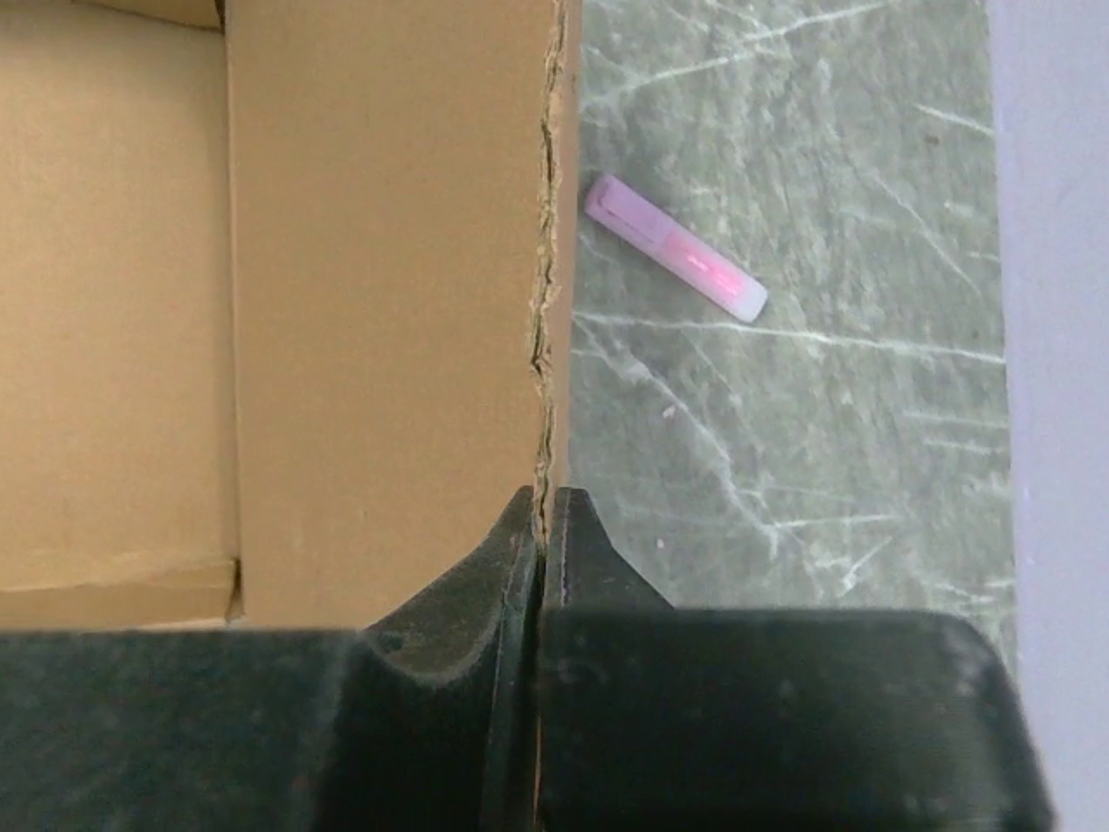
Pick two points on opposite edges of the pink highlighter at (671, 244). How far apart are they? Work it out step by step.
Real size ≈ 11.7 cm
Edge pixels: (592, 189), (761, 307)
Size in the image = sqrt((761 - 592)^2 + (307 - 189)^2) = 206 px
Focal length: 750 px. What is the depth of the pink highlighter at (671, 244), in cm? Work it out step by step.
Distance from the camera = focal length * real size / size in the image = 750 * 11.7 / 206 = 42.6 cm
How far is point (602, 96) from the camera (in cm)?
39.5
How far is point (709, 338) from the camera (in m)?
0.433
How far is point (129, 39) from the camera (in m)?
0.319
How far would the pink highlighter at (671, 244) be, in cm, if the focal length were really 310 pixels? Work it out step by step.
Distance from the camera = focal length * real size / size in the image = 310 * 11.7 / 206 = 17.6 cm
